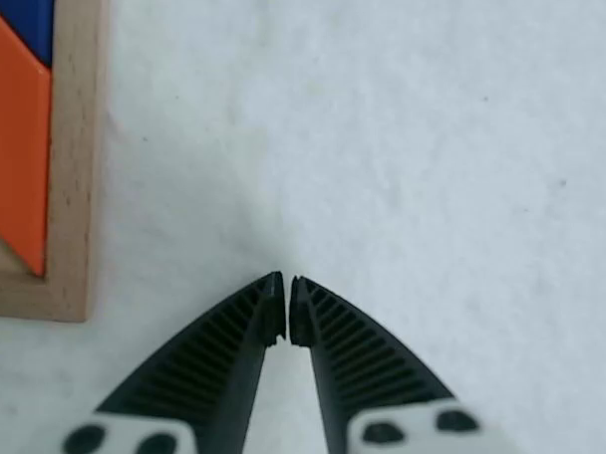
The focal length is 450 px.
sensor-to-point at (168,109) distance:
119 mm.
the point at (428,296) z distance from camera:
135 mm.
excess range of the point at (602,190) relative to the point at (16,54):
30 mm.
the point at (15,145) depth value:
108 mm.
